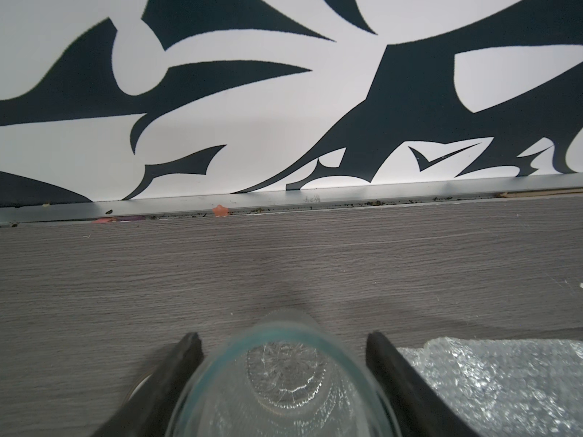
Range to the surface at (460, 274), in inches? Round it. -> Estimated at 12 inches.
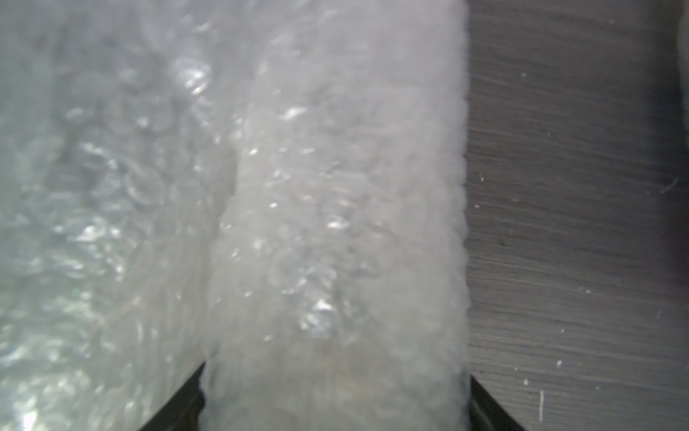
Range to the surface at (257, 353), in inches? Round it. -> Estimated at 4 inches.
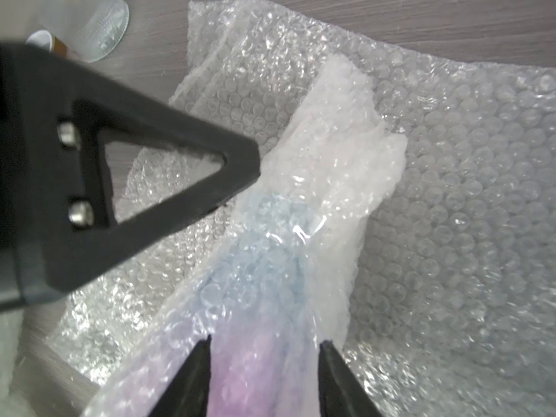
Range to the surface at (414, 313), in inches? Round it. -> Estimated at 6 inches.
